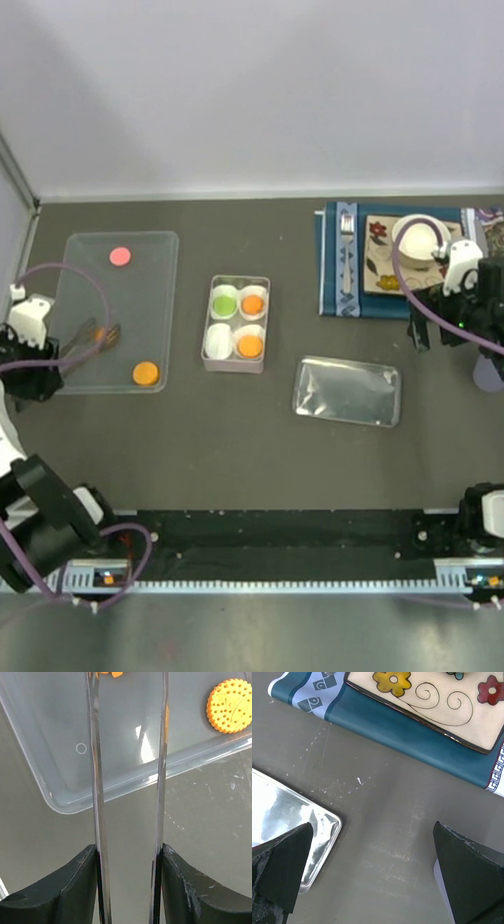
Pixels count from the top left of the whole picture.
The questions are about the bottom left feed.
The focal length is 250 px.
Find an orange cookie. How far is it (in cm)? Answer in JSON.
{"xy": [232, 705], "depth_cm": 23.1}
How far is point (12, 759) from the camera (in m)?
0.254
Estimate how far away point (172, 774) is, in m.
0.250
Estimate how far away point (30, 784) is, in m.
0.259
